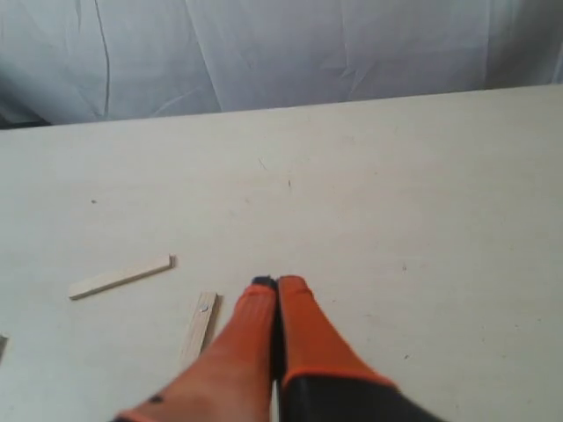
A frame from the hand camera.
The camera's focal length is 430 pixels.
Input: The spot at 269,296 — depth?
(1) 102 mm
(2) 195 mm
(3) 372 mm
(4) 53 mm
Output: 1
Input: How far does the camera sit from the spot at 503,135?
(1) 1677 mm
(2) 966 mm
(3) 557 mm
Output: 3
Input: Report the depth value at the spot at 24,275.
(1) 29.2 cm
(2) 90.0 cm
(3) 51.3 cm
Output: 3
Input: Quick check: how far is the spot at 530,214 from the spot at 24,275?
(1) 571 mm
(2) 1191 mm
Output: 1
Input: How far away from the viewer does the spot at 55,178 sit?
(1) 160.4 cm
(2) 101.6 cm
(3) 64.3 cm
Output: 3
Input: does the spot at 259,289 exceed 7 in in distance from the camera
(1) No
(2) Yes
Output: 1
